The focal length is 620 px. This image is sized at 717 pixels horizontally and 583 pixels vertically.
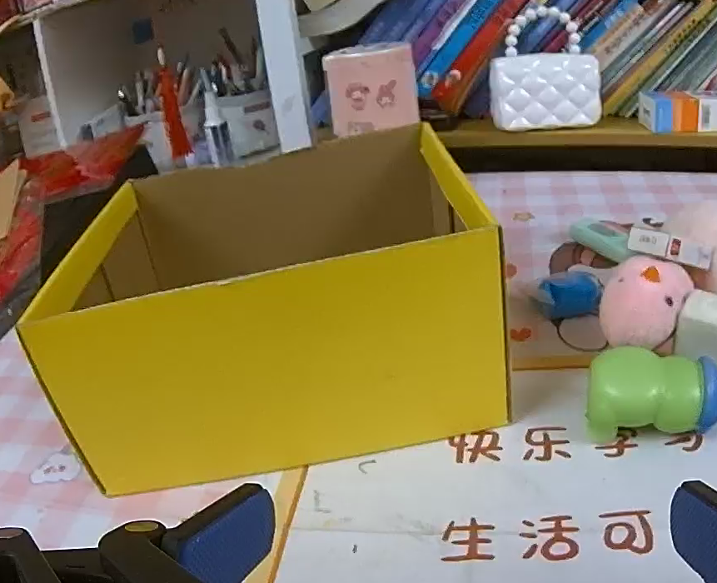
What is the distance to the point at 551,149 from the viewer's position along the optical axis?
0.70 metres

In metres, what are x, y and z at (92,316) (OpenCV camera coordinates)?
(-0.126, 0.010, 0.276)

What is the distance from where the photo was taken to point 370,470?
1.035 feet

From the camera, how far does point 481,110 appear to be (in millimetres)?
728

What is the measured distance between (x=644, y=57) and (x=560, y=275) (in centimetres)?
41.4

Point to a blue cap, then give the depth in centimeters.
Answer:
(713, 394), 26.9 centimeters

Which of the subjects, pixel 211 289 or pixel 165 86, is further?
pixel 165 86

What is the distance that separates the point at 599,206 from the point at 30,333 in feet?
1.63

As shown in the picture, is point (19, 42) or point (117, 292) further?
point (19, 42)

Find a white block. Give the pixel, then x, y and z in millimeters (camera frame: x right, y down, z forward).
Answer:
(716, 331), at (189, 19, 292)

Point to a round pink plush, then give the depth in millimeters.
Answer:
(642, 301), 306 millimeters

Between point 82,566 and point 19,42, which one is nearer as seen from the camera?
point 82,566

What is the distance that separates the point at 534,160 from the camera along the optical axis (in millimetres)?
699

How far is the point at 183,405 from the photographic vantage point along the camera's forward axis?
0.30 metres

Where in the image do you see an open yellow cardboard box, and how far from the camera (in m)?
(272, 347), 0.289 m

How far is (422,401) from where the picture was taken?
0.31 m

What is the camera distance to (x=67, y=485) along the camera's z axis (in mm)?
343

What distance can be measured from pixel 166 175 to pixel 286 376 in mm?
238

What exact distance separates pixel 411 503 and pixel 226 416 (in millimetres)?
102

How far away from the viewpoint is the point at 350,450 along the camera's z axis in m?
0.32

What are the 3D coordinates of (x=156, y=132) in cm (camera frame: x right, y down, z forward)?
(-29.6, -22.7, 84.7)
